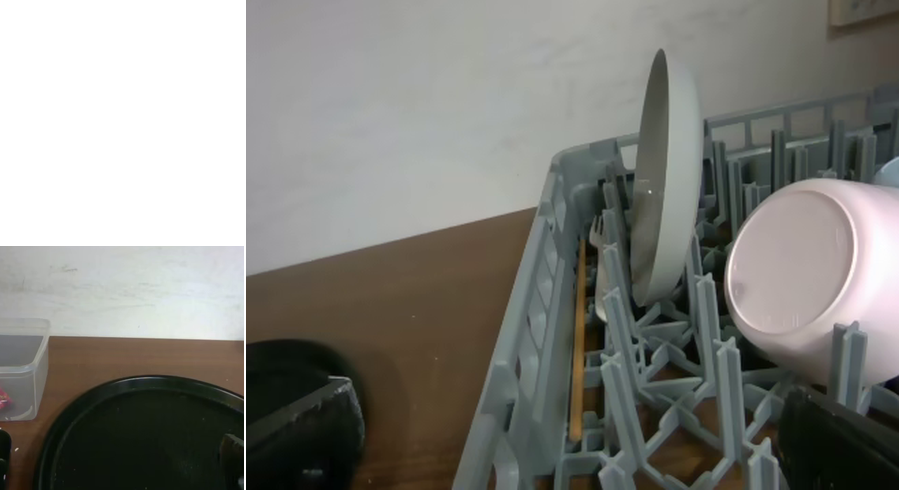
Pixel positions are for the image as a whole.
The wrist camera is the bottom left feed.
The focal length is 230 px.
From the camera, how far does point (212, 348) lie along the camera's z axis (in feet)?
2.03

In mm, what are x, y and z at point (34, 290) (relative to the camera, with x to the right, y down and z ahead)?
(-215, -191, 549)

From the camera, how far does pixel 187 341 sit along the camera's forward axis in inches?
25.46

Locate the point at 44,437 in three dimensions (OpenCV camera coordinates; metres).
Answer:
(-0.108, 0.097, 0.310)

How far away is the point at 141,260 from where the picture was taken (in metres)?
0.55

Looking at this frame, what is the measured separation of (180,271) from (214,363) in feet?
0.79

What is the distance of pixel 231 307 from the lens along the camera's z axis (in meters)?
0.63

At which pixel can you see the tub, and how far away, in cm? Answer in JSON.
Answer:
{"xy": [12, 360], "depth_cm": 45.2}

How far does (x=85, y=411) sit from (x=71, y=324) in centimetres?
31.8

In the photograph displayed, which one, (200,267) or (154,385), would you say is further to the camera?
(200,267)

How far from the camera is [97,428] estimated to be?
33.2 centimetres

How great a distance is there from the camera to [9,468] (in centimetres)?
26.0

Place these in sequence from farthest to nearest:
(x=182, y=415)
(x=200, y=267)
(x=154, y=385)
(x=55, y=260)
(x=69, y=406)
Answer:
(x=200, y=267)
(x=55, y=260)
(x=154, y=385)
(x=182, y=415)
(x=69, y=406)

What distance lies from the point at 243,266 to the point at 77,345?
463mm

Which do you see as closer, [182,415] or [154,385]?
[182,415]

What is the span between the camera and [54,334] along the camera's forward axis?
2.000 ft

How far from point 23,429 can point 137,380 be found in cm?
20.6

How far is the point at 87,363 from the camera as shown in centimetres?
49.8
